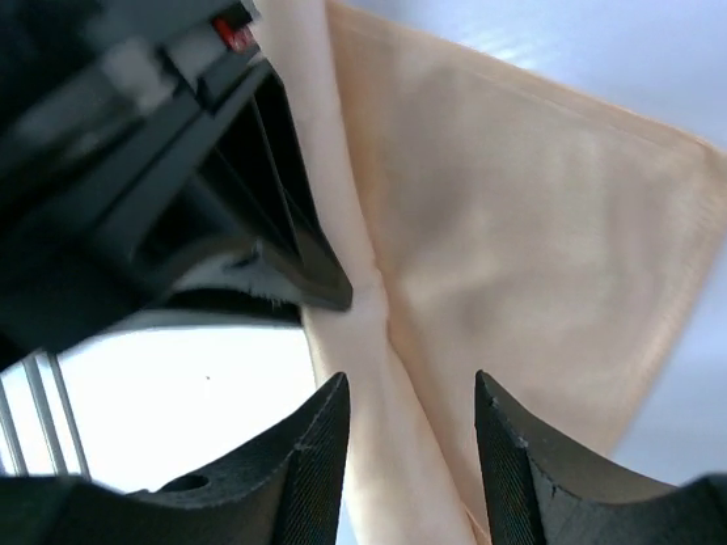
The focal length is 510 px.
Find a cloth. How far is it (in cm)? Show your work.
Pixel: (525, 232)
Endpoints: (345, 500), (513, 68)
Size in pixels = √((513 − 345)² + (500 − 68)²) = 464 px
Physical size ≈ 17.1 cm
Distance from the camera = focal length × physical size / size in pixels = 510 × 17.1 / 464 = 18.8 cm
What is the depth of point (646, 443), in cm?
18.8
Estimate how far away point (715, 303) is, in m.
0.174
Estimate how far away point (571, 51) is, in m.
0.176
